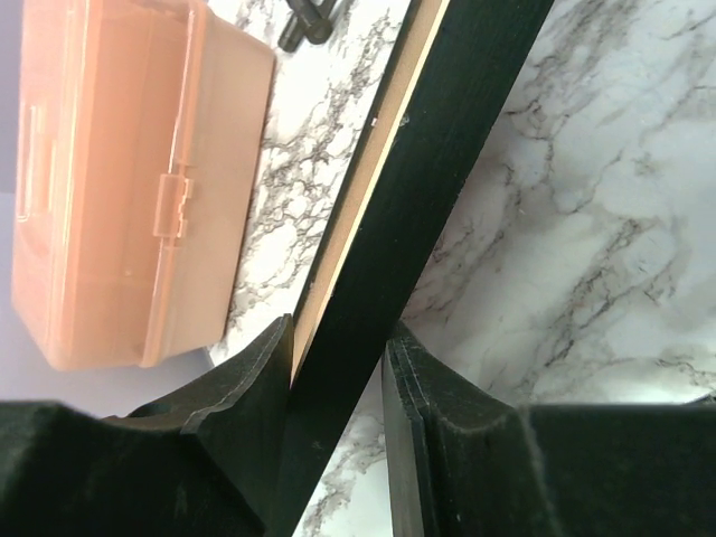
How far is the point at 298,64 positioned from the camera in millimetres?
510

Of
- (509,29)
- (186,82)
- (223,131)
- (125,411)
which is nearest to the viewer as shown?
(509,29)

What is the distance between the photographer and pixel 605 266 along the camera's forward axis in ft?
1.03

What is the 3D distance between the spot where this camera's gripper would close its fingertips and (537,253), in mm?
248

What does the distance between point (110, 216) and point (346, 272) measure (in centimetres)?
41.7

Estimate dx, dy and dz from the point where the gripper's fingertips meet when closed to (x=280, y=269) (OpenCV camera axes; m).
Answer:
(-0.094, -0.025, 0.397)

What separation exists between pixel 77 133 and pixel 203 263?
193mm

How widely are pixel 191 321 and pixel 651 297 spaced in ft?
1.63

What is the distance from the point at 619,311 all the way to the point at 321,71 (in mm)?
384

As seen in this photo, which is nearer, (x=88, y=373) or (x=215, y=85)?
(x=215, y=85)

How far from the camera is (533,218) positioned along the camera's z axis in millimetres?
347

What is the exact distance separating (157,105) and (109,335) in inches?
10.14

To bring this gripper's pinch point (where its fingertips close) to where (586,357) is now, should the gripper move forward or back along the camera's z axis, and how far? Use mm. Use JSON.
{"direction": "forward", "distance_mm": 177}

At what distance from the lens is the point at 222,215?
54.0 centimetres

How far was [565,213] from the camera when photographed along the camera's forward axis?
1.087ft

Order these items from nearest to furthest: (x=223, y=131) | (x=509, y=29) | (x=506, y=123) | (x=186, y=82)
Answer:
(x=509, y=29), (x=506, y=123), (x=186, y=82), (x=223, y=131)

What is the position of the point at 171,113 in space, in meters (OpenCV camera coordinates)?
(-0.195, -0.166, 0.449)

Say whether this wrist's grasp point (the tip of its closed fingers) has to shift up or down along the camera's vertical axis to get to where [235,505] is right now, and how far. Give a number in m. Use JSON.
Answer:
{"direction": "down", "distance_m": 0.023}

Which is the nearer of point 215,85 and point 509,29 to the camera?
point 509,29

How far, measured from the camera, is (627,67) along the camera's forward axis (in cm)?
30.1

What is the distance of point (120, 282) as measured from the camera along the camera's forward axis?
47.8 centimetres

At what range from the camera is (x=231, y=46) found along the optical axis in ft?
1.55

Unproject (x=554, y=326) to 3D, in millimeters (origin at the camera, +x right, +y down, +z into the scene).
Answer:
(151, 41, 340)

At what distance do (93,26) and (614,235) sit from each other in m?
0.47

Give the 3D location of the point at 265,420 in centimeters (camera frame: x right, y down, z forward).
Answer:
(-2.2, 3.4, 10.1)

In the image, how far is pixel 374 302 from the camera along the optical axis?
12.2cm

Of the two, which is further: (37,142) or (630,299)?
(37,142)
